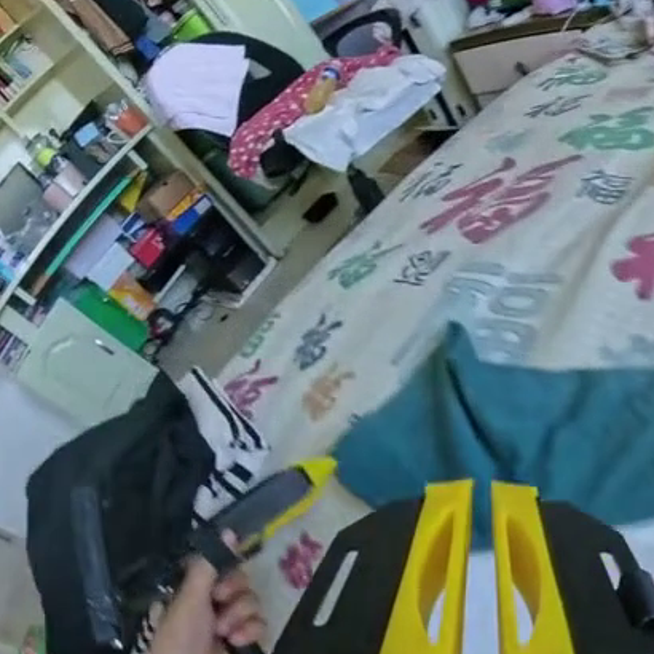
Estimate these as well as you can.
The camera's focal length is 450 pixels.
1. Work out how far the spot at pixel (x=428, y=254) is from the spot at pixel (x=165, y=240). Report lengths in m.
It's about 2.072 m.
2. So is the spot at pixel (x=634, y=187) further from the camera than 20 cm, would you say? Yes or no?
Yes.
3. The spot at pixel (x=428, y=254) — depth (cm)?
Its depth is about 58.6 cm.
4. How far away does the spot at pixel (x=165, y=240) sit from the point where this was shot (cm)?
I'd estimate 238.3 cm.
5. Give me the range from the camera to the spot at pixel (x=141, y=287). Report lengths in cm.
It's 236.6 cm away.
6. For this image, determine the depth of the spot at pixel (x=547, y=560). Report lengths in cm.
7.1 cm or so.
